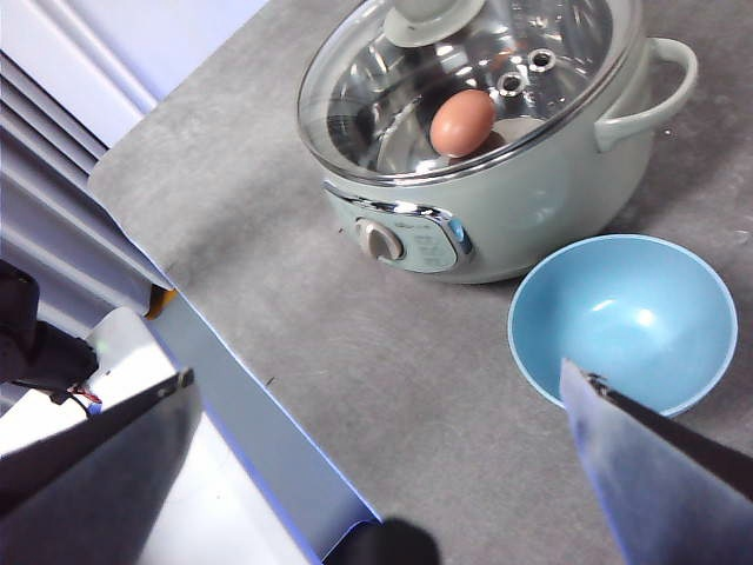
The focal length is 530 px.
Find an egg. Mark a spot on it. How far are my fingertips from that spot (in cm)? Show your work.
Where the fingertips would meet: pixel (385, 383), depth ≈ 13.4 cm
Egg: pixel (464, 120), depth ≈ 40.0 cm
Forward = object depth - fingertip depth = 40.0 - 13.4 = 26.6 cm
Right of the fingertips ≈ 5.9 cm
Down from the fingertips ≈ -14.7 cm
Straight-line distance = √(forward² + right² + down²) = √(26.6² + 5.9² + (-14.7)²) = 31.0 cm
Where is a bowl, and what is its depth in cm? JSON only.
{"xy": [631, 306], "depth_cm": 34.8}
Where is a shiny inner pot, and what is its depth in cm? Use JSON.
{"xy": [534, 53], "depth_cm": 42.1}
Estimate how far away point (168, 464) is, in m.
0.11
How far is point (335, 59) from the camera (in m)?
0.43
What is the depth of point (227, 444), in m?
0.45
